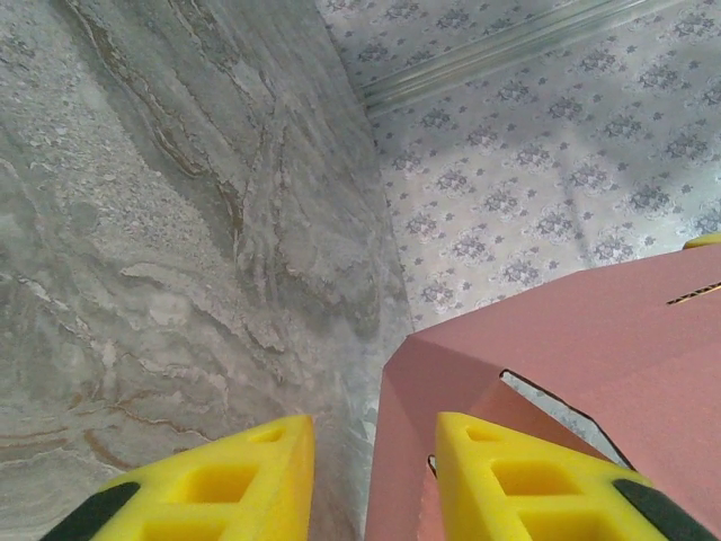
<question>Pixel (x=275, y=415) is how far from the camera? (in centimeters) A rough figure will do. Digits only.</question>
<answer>25</answer>
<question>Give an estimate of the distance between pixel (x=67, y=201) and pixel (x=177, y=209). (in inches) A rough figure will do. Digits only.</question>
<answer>2</answer>
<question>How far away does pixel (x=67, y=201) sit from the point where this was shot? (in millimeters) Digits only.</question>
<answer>157</answer>
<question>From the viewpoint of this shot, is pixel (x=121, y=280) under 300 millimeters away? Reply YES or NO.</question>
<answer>YES</answer>
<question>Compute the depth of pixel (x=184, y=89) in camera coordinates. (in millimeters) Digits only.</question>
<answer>243</answer>
